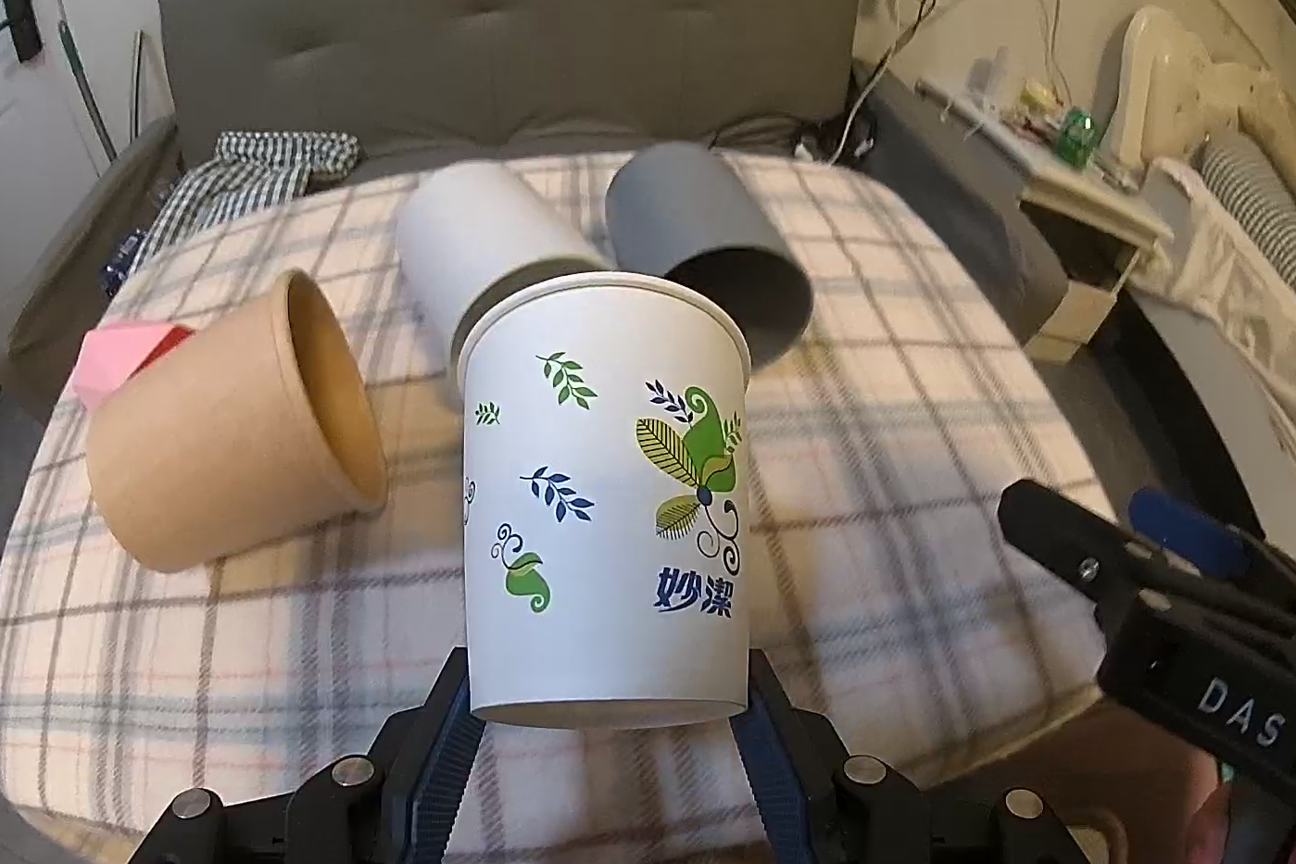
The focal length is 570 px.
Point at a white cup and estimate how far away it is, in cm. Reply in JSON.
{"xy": [604, 386], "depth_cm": 9.4}
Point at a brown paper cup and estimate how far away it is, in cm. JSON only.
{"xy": [248, 437], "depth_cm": 13.0}
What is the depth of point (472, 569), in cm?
9.9
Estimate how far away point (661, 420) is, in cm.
9.4
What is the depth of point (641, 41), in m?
0.62
